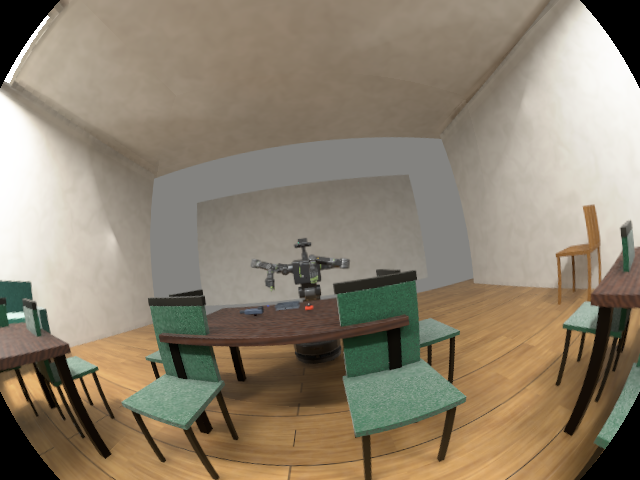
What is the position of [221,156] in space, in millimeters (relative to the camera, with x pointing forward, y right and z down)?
(4712, -2488, -2109)

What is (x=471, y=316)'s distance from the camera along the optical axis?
2.300m

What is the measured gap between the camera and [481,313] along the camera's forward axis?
2.270m

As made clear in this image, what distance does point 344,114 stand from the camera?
152.91 inches

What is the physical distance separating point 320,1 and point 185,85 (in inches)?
92.43

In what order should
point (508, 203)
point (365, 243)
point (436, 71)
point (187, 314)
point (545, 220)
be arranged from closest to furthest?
point (187, 314) → point (545, 220) → point (436, 71) → point (508, 203) → point (365, 243)

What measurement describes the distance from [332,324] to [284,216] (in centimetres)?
658.6

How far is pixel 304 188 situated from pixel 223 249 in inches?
144.78

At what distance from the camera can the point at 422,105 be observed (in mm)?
3551

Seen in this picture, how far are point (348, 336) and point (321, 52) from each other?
3.457 metres

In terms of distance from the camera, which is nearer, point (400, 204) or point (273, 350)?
point (273, 350)

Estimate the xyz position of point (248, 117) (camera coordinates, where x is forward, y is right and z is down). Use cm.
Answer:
(353.5, -139.7, -239.4)

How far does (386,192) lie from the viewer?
24.519ft

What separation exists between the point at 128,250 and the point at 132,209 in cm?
100.1

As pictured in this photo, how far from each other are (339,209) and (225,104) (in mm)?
5150

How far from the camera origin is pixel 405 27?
172.6 centimetres

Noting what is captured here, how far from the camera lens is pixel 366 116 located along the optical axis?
13.087 ft

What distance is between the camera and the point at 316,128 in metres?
4.299

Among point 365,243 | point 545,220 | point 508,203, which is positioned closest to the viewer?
point 545,220

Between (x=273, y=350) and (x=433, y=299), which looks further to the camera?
(x=433, y=299)

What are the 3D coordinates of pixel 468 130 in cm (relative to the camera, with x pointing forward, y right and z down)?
(354.9, 335.2, -247.2)

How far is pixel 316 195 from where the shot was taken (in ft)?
24.407
